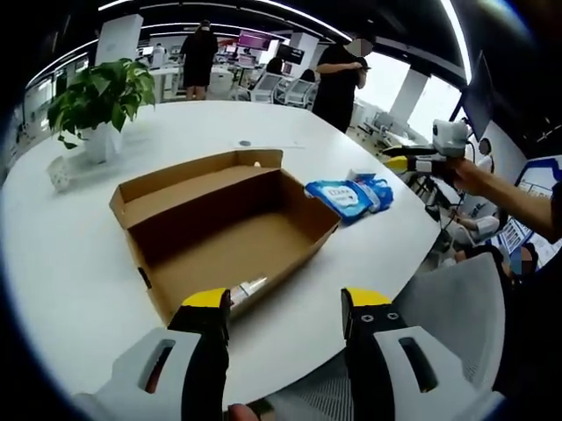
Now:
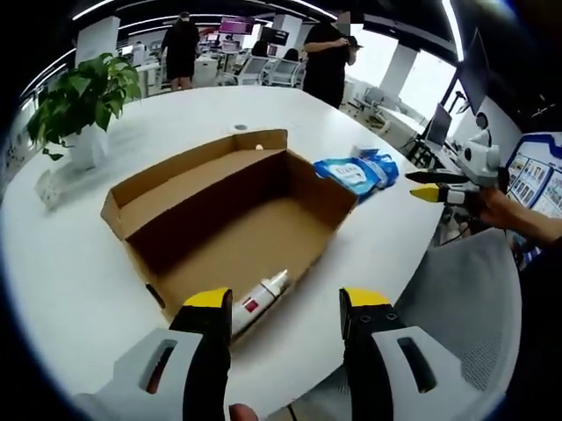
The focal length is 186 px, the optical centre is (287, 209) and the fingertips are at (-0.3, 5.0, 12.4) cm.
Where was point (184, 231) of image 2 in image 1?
[180, 231]
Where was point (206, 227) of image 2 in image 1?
[201, 231]
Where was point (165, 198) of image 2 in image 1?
[167, 199]
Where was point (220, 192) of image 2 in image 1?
[218, 200]
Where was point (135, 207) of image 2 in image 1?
[139, 204]
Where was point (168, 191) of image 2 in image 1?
[170, 194]
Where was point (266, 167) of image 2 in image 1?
[260, 183]
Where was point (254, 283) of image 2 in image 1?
[235, 285]
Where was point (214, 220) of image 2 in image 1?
[209, 225]
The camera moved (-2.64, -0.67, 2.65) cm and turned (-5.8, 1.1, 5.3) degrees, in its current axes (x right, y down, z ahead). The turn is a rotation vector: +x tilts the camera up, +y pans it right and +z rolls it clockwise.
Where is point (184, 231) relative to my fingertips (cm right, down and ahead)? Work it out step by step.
In image 1: (180, 231)
Lens distortion: too large to triangulate
Estimated depth: about 22.6 cm
Right of the camera: about -14.1 cm
Down from the camera: about 3.1 cm
Offset = (right, down, depth) - fingertips = (-14.1, 3.1, 22.6) - (-0.3, 5.0, 12.4) = (-13.8, -1.9, 10.2) cm
If I closed now, would that point be between the fingertips? no
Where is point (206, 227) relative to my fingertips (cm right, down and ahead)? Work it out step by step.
In image 1: (201, 231)
Lens distortion: small
Corrected for the turn = (201, 231) rotated by (5.8, -1.1, -5.3) degrees = (199, 220)
Shift in x = 199 - 206 = -7 px, too small to triangulate
Estimated depth: about 26.3 cm
Right of the camera: about -12.3 cm
Down from the camera: about 2.8 cm
Offset = (right, down, depth) - fingertips = (-12.3, 2.8, 26.3) - (-0.3, 5.0, 12.4) = (-12.0, -2.2, 13.9) cm
If I closed now, would that point be between the fingertips? no
